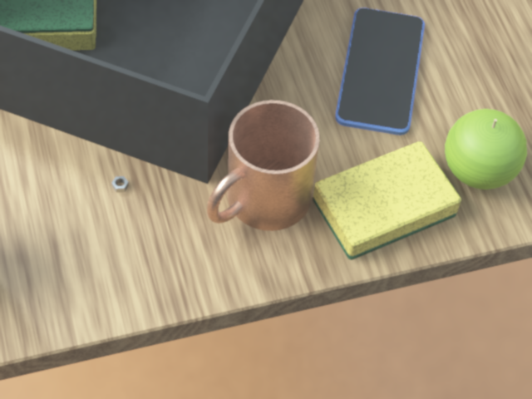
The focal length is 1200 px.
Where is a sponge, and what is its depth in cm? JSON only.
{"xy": [386, 199], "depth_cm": 104.7}
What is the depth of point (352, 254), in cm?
103.5
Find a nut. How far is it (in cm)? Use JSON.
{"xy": [120, 180], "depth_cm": 107.6}
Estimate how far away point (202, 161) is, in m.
1.055
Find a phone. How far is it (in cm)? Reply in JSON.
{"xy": [381, 71], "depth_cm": 115.0}
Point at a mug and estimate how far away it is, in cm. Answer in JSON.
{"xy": [269, 149], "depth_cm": 107.8}
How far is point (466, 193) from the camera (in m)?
1.087
